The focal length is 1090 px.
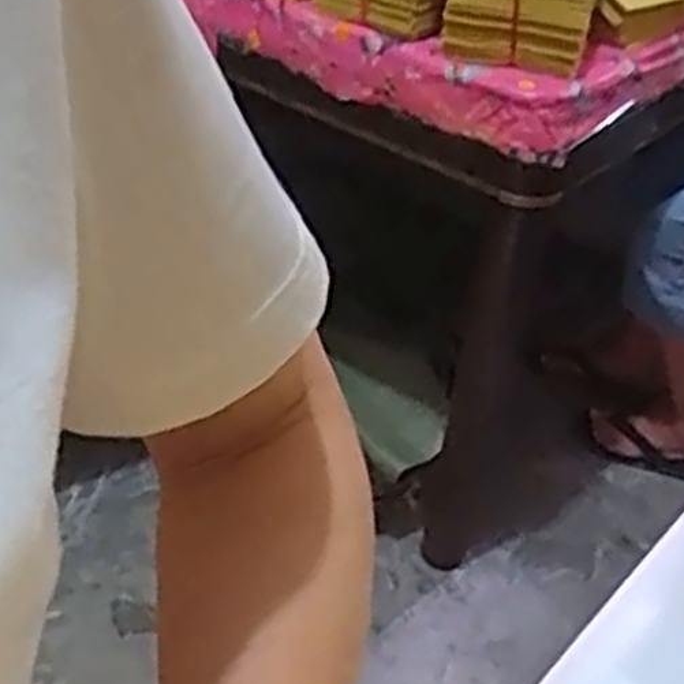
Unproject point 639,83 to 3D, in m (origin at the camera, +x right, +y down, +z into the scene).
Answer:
(0.379, -0.328, 1.368)

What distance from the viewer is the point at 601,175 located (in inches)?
68.92

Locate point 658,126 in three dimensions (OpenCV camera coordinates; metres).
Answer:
(0.486, -0.331, 1.653)

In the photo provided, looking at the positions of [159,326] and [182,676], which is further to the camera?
[182,676]

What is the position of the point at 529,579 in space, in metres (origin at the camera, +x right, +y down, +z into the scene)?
(0.294, 0.371, 1.737)

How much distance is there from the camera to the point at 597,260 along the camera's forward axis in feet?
6.02

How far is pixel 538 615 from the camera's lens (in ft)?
5.50

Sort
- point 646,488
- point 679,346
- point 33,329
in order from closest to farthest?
point 33,329
point 679,346
point 646,488

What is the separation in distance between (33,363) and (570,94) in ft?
3.81

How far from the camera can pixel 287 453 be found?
13.21 inches

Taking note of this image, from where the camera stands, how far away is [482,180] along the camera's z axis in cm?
136.3

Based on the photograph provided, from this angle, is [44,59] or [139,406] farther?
[139,406]

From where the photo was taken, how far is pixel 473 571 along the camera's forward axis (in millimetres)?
1770

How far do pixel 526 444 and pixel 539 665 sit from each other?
447 mm

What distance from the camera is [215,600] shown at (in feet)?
1.05

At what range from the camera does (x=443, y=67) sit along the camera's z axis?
4.294 feet

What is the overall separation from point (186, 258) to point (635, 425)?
1.81 metres

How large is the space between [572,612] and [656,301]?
50.1 cm

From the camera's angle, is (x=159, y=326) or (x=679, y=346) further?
(x=679, y=346)

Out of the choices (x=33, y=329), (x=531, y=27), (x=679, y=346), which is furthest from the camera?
(x=679, y=346)

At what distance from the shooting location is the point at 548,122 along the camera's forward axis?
1.26 metres

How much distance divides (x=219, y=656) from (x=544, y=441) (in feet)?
5.45

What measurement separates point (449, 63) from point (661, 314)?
656mm
